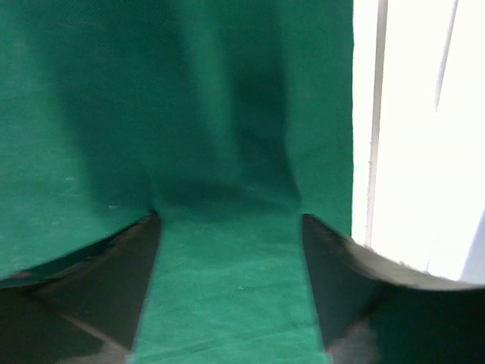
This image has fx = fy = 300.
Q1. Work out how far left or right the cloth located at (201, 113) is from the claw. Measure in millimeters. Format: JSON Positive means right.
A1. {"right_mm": -11}

